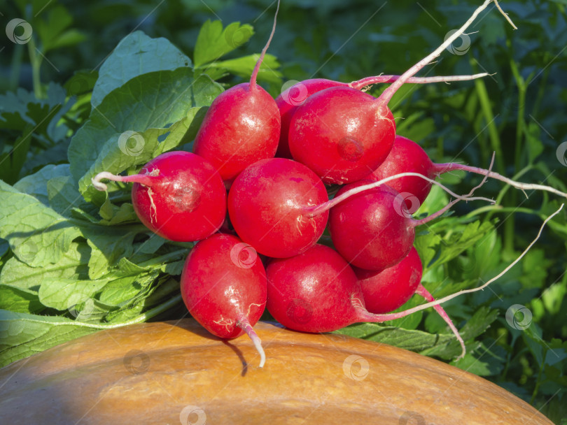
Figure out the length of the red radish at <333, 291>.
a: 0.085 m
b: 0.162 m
a
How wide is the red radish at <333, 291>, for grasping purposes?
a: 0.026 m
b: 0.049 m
a
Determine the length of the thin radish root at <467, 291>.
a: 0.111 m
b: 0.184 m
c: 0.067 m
c
